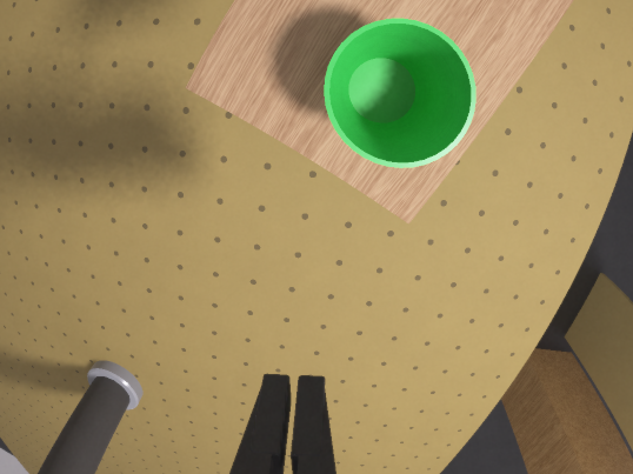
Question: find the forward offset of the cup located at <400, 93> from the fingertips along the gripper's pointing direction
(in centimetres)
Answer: Approximately 21.3 cm.

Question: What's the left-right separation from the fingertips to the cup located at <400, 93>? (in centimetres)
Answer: It comes to 6.8 cm to the right.

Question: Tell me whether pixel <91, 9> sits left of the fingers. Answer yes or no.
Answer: yes

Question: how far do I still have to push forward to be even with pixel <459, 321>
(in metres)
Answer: 0.214 m forward.

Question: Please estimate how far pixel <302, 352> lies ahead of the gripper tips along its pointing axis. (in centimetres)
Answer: I'd say 21.9 cm.

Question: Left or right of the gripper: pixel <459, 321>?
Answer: Looks like right.

